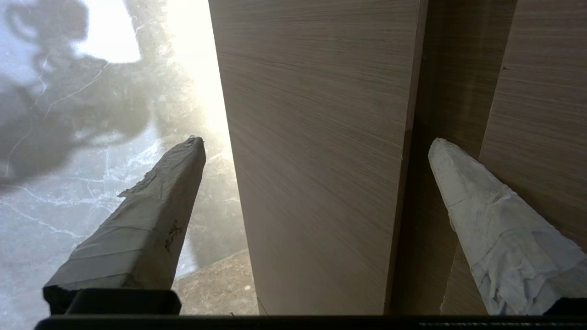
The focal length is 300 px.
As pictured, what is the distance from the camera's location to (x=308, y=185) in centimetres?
21.4

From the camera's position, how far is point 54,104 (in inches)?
17.05

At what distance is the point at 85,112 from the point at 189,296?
0.407 metres

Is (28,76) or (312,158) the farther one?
(28,76)

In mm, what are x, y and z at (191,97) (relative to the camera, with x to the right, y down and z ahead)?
(-189, -122, 533)

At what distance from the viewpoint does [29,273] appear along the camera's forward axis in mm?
496

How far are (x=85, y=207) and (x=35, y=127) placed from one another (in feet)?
0.489

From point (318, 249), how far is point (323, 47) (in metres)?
0.149

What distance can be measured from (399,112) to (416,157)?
27mm

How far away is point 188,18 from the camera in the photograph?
488 mm

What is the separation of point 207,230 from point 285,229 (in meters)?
0.416

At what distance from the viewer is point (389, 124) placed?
135 millimetres

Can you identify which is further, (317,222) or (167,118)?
(167,118)

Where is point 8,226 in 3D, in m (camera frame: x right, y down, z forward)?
(-0.447, 0.095, 0.455)

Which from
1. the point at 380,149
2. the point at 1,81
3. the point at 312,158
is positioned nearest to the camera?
the point at 380,149

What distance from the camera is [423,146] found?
13.6cm

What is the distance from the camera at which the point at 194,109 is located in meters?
0.544

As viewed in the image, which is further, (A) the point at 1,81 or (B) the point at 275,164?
(A) the point at 1,81

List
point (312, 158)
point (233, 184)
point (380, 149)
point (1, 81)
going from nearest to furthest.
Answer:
point (380, 149) < point (312, 158) < point (1, 81) < point (233, 184)

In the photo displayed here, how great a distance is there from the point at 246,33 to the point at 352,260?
0.187 m

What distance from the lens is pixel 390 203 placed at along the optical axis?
149 millimetres

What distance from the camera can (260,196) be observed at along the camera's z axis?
314 millimetres

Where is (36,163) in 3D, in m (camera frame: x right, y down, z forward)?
(-0.395, -0.002, 0.445)
